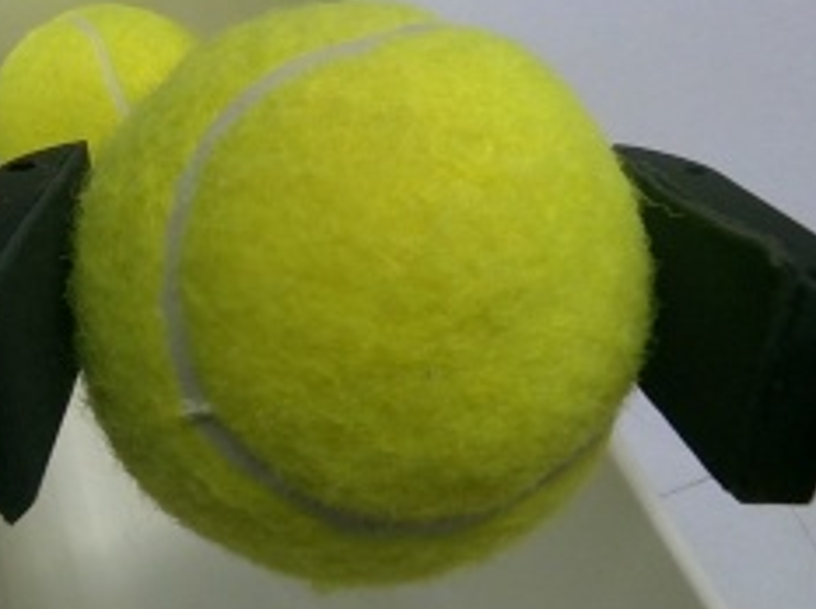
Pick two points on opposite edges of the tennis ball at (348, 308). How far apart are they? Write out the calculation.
Physical span ≈ 5.2 cm
Endpoints: (243, 555), (469, 28)
Span in pixels = √((469 − 243)² + (555 − 28)²) = 573 px
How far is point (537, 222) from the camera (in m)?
0.061
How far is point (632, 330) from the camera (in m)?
0.069
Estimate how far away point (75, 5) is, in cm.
22.8
